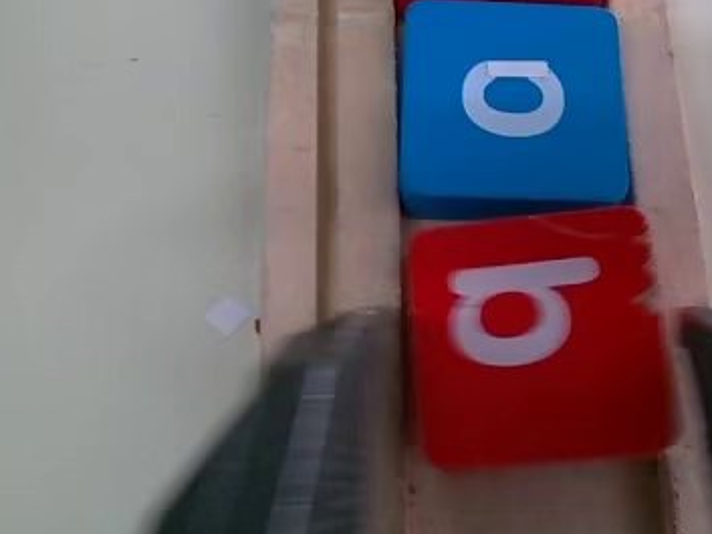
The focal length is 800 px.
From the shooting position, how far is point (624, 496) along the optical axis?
0.10 m

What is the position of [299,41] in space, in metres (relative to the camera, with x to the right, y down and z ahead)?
(-0.008, -0.034, 0.121)

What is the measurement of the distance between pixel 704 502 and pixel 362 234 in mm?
56

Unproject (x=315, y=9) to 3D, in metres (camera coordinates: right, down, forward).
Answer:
(-0.006, -0.039, 0.122)

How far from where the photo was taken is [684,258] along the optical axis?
104 millimetres

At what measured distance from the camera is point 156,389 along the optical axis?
109mm

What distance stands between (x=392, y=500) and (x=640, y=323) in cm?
3.8

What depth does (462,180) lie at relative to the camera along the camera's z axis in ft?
0.34

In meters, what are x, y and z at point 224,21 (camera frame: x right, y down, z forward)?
(-0.020, -0.038, 0.126)

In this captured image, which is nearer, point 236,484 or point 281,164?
point 236,484

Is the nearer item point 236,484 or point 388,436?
point 236,484

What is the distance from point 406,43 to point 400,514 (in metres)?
0.06

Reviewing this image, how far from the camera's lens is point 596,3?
114 millimetres

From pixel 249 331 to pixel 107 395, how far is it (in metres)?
0.02

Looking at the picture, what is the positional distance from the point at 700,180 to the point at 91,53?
0.09 m

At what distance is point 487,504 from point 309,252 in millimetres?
41

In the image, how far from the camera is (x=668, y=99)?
4.40 inches

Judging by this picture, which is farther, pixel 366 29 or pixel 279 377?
pixel 366 29

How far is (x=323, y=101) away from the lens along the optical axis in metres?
0.12

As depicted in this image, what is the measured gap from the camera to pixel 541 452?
3.60 inches

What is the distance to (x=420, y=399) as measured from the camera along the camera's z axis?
9.5cm
